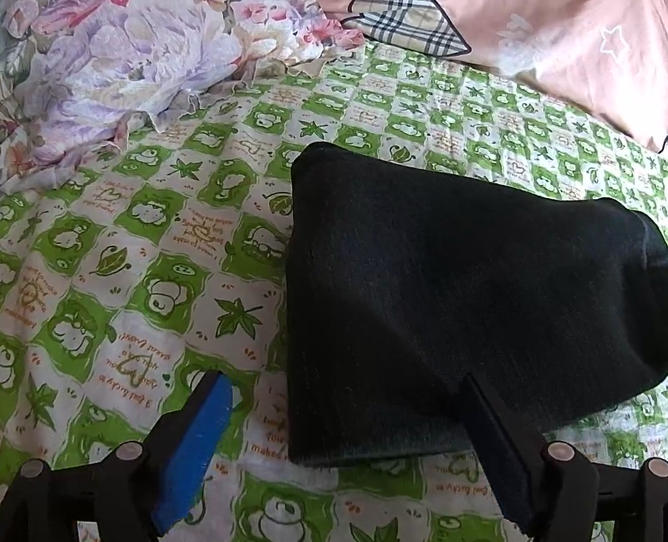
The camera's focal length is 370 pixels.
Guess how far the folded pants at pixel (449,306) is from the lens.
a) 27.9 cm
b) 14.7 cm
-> b
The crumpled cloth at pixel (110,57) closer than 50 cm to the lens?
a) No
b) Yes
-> b
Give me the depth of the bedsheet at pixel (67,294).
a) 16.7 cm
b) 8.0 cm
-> a
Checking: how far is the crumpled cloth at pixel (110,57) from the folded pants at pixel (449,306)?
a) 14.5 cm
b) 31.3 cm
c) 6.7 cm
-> b
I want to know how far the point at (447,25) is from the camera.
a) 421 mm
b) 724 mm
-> a
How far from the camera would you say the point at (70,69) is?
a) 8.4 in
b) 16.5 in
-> a
